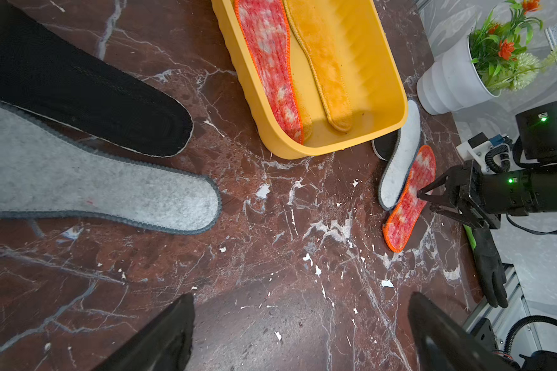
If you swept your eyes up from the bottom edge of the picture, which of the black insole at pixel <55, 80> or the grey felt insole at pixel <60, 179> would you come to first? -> the grey felt insole
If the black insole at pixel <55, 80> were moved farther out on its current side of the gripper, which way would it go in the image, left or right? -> left
